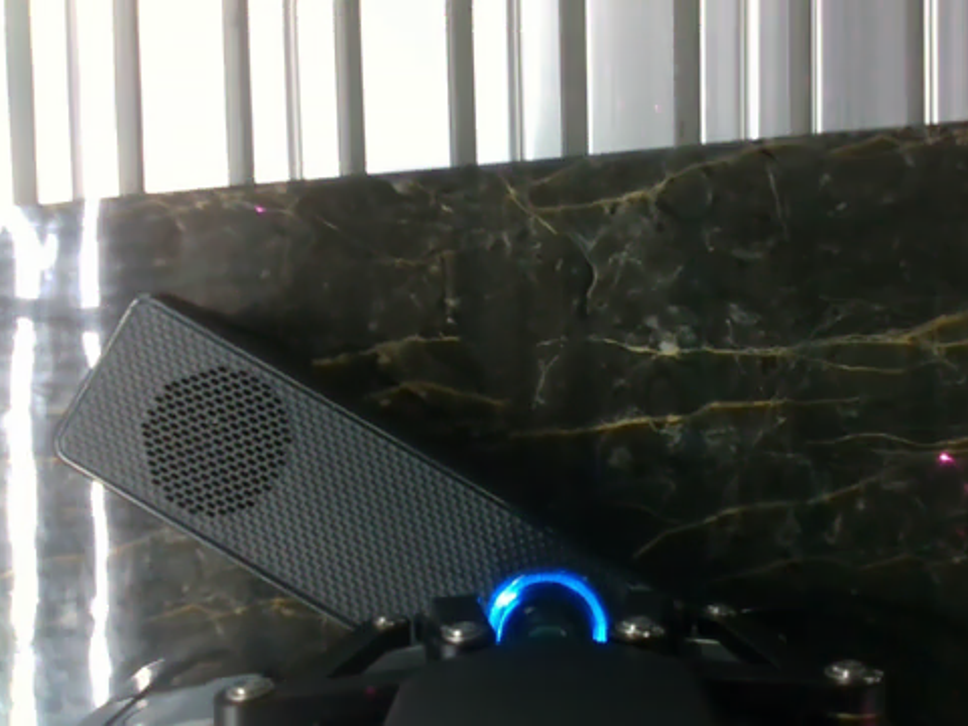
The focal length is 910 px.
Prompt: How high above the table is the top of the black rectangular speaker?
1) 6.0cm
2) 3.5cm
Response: 1)

